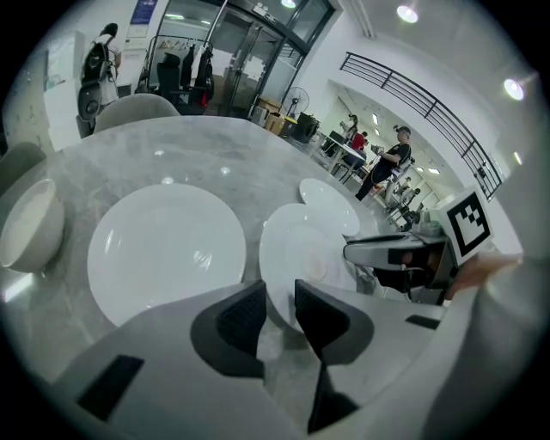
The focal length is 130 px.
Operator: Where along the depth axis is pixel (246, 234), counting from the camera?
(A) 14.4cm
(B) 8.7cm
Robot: A
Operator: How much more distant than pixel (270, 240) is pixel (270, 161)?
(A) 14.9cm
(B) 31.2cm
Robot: A
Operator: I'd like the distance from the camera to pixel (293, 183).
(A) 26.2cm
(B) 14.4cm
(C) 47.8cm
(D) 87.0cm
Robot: A
